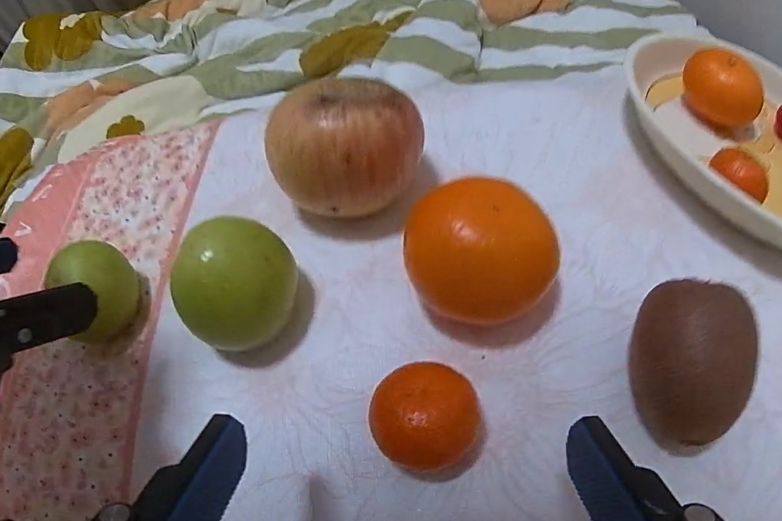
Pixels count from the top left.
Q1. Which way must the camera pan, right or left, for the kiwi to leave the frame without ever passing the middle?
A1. left

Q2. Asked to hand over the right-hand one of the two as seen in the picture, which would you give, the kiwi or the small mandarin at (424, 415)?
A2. the kiwi

